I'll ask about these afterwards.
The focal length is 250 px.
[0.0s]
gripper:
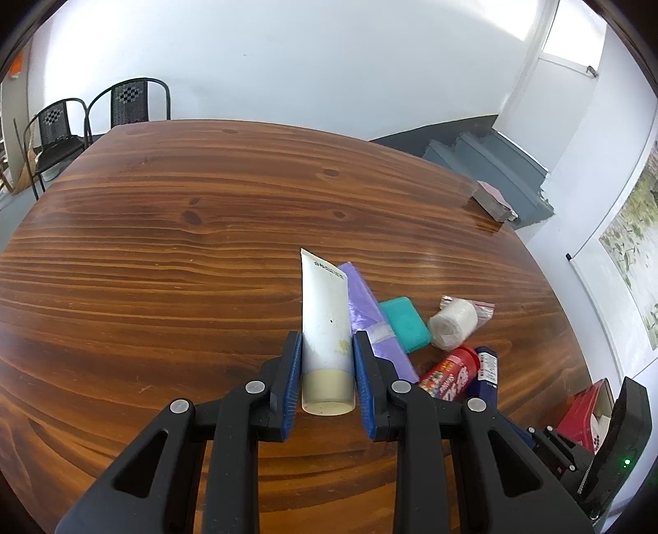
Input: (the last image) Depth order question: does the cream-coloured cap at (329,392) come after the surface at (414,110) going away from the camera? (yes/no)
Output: no
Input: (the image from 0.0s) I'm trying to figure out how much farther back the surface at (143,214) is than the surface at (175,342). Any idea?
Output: about 6.5 cm
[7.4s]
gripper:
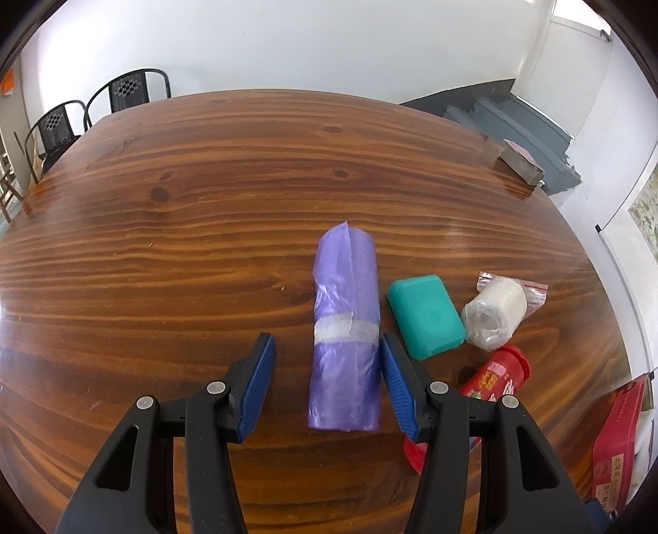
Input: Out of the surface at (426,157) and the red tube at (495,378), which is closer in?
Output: the red tube at (495,378)
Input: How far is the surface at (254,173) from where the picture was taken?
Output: about 21.0 cm
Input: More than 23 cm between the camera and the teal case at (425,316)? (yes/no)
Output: no
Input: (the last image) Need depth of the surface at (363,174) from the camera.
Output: about 23.4 cm
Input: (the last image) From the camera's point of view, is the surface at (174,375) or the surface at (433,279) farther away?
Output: the surface at (433,279)
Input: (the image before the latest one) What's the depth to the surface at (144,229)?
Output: about 20.8 cm
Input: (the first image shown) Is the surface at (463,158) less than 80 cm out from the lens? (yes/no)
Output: no
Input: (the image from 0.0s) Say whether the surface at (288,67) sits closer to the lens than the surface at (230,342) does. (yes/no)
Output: no
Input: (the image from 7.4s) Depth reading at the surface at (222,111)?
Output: about 29.5 cm
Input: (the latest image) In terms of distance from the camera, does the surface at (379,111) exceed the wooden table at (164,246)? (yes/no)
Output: yes
